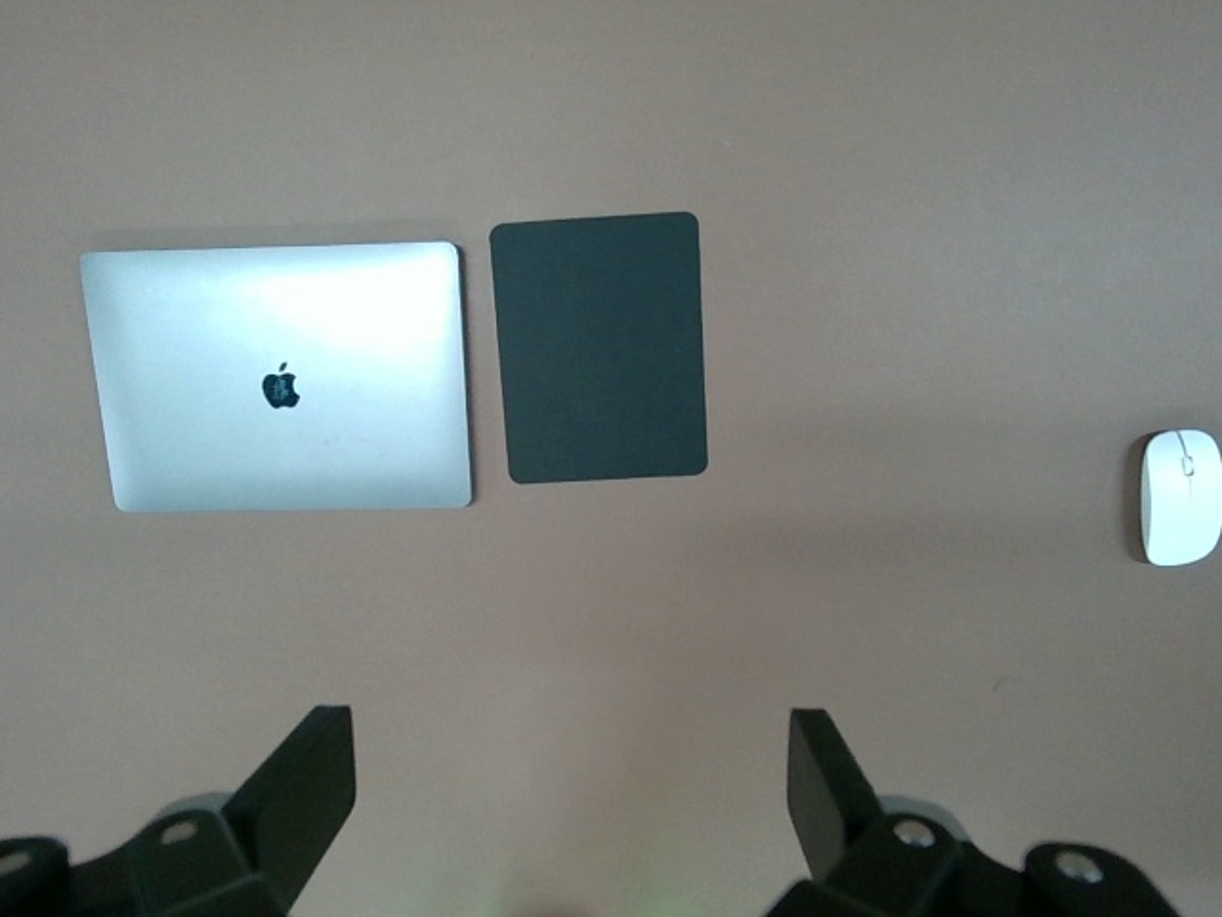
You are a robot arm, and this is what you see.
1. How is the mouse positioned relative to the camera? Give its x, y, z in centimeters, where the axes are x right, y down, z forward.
44.8, 0.0, 58.2
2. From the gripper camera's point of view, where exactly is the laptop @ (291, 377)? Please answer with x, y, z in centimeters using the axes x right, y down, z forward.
-26.3, -7.2, 59.5
